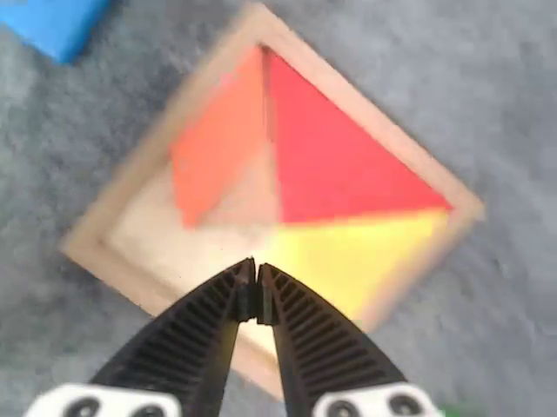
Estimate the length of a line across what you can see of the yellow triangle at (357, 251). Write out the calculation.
Actual size ≈ 3.6 cm
Endpoints: (354, 220), (364, 302)
Size in the image = √((364 − 354)² + (302 − 220)²) = 83 px
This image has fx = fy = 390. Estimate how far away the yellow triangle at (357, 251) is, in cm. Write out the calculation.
Distance = focal length × actual size ÷ size in the image = 390 × 3.6 ÷ 83 = 16.9 cm
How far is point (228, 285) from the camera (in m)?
0.11
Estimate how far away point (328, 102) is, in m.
0.15
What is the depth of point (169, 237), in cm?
16.2
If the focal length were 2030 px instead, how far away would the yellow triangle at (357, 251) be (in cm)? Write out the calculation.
Distance = focal length × actual size ÷ size in the image = 2030 × 3.6 ÷ 83 = 88.0 cm
